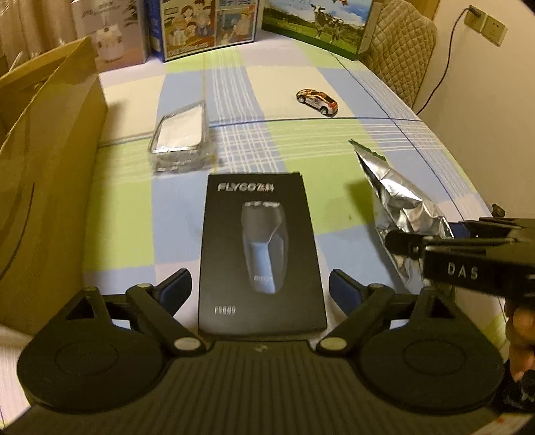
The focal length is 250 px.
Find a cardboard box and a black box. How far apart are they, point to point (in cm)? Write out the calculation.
Cardboard box: pixel (183, 27), depth ≈ 36.3 cm
Black box: pixel (249, 210), depth ≈ 18.0 cm
Offset in the image plane ≈ 37.5 cm
Depth offset = 36.3 - 18.0 = 18.3 cm
Distance = √(offset in the image plane² + depth offset²) = √(37.5² + 18.3²) = 41.7 cm
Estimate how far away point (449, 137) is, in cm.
71.5
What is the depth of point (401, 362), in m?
0.046
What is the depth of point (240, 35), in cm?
45.2
